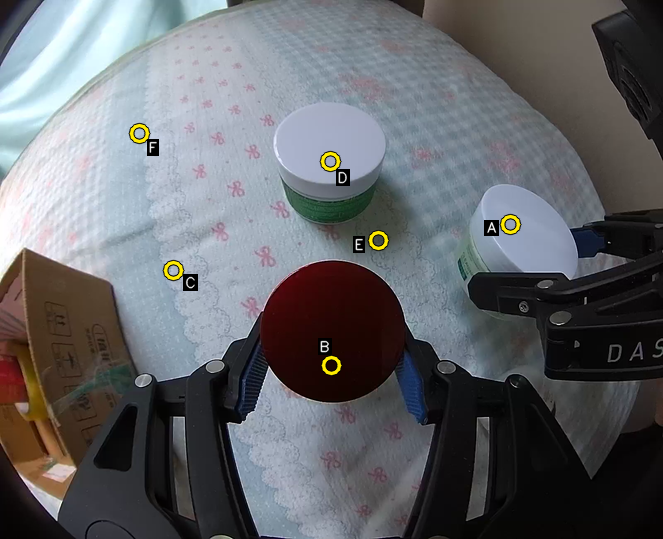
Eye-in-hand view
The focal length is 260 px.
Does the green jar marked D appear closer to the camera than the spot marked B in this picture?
No
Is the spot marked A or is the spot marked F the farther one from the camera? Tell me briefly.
The spot marked F.
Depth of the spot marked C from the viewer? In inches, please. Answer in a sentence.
The depth is 6.6 inches.
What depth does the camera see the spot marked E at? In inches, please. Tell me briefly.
Maybe 7.1 inches.
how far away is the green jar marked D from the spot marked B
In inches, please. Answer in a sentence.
The distance is about 4.1 inches.
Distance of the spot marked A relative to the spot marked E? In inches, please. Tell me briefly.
Best guess: 3.8 inches.
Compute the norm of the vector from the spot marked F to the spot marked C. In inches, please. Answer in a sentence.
It's about 7.0 inches.
